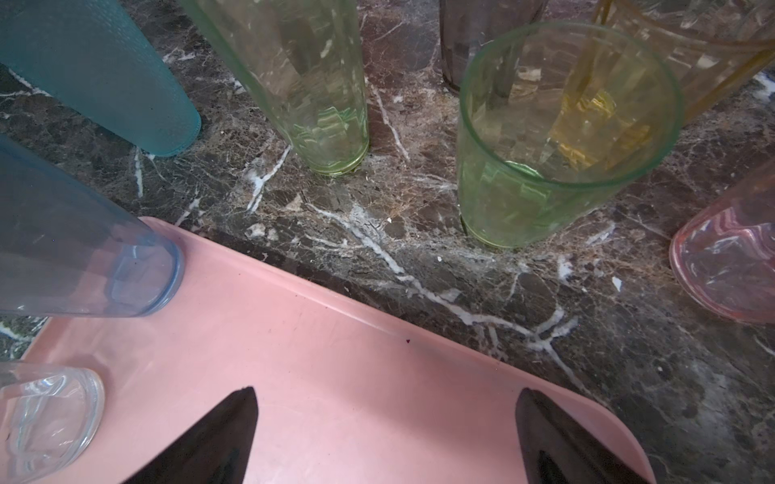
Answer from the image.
Query: Quick one, camera's view: which side of the frosted tumbler near (x=84, y=261) is closer to the gripper, right or left?
Result: right
Query: Is the right half of the image free of the frosted tumbler near (x=84, y=261)?
Result: yes
